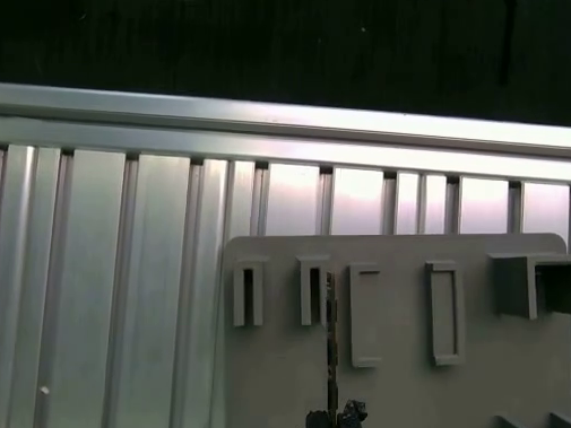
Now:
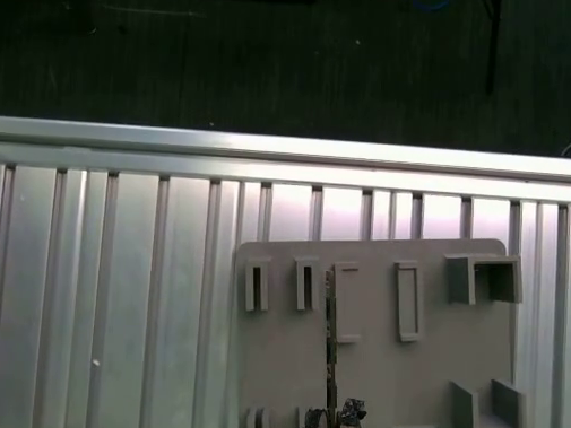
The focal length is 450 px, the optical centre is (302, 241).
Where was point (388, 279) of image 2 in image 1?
[418, 285]
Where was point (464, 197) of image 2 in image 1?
[511, 181]
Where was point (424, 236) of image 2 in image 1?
[461, 230]
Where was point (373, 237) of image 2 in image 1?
[397, 231]
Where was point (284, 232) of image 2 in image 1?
[284, 224]
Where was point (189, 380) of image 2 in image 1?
[162, 413]
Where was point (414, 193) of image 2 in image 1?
[448, 176]
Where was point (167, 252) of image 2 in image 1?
[136, 249]
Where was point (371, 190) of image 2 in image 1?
[395, 172]
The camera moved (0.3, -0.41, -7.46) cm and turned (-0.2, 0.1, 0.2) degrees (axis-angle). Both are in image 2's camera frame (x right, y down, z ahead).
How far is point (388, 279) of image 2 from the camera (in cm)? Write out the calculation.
Match in image 1: (418, 285)
Lens distortion: small
Corrected for the turn = (418, 285) rotated by (0.2, -0.1, -0.2) degrees = (417, 283)
Shift in x = 417 - 388 = 29 px
Pixels from centre = 417 - 302 = 115 px
Depth = (focal length · move right - pixels from centre · move ahead) / shift = (450 · 0.3 - 115 · (-7.46)) / 29 = (135 - (-857.9)) / 29 = 992.9 / 29 = 34.2 cm
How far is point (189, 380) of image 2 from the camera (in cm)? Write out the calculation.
Match in image 1: (162, 413)
Lens distortion: small
Corrected for the turn = (162, 413) rotated by (0.2, -0.1, -0.2) degrees = (162, 412)
Shift in y = 412 - 380 = 32 px
Pixels from centre = 412 - 241 = 171 px
Depth = (focal length · move down - pixels from centre · move ahead) / shift = (450 · (-0.41) - 171 · (-7.46)) / 32 = (-184.5 - (-1275.66)) / 32 = 1091.16 / 32 = 34.1 cm
